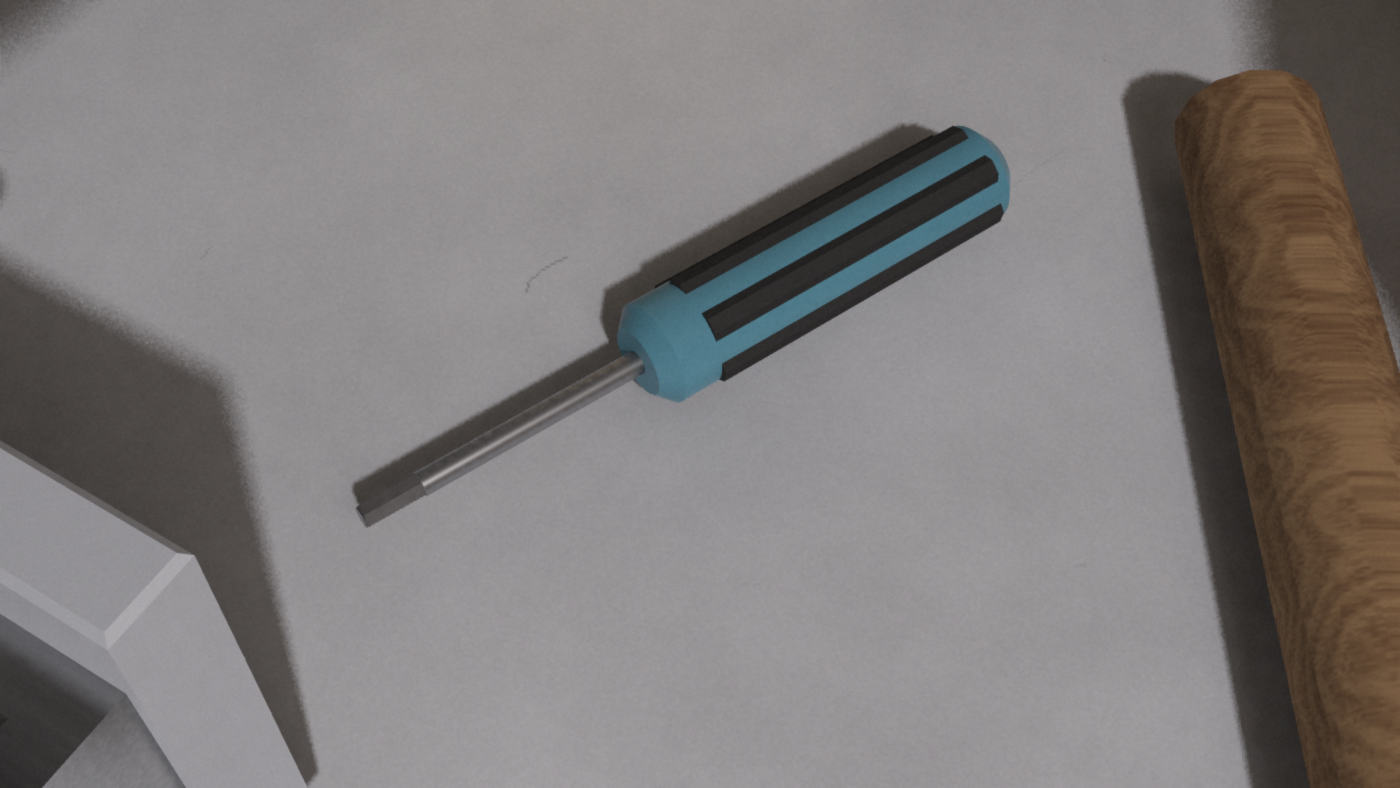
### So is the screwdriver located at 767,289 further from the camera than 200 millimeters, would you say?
yep

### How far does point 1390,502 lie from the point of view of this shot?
224 millimeters

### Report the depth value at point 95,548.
157 millimeters

